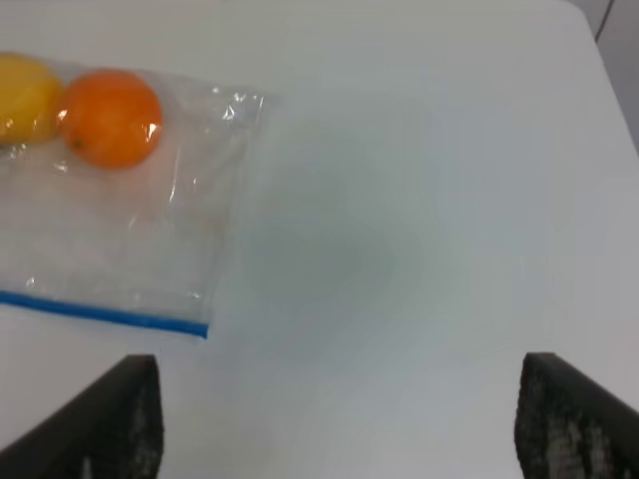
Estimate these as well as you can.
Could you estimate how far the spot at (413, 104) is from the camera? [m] 0.519
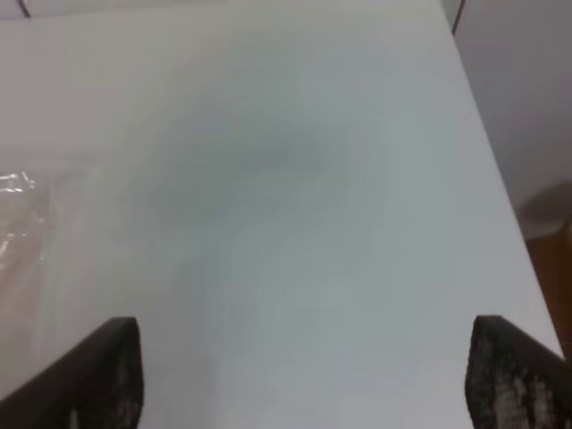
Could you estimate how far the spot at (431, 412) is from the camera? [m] 0.305
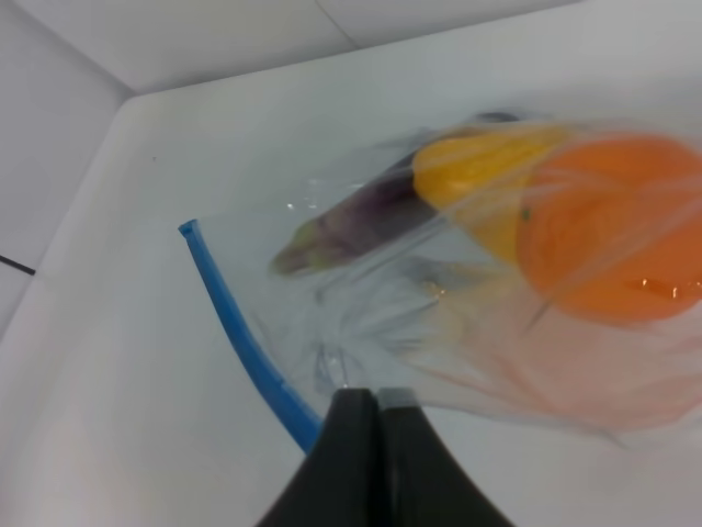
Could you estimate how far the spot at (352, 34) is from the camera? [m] 0.510
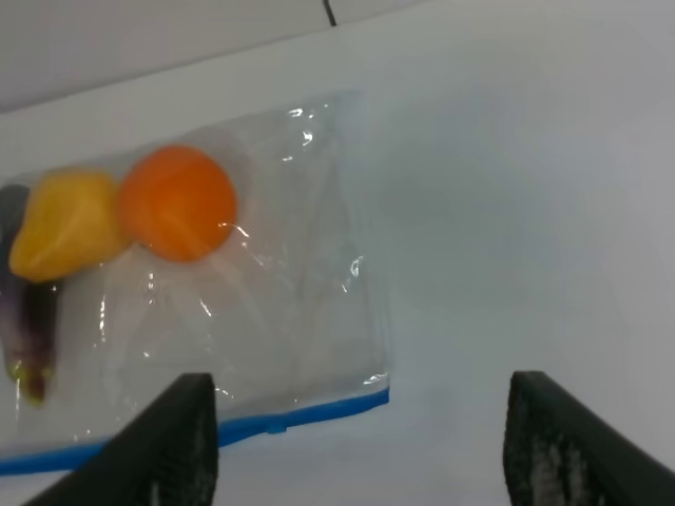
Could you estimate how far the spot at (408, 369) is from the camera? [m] 0.365
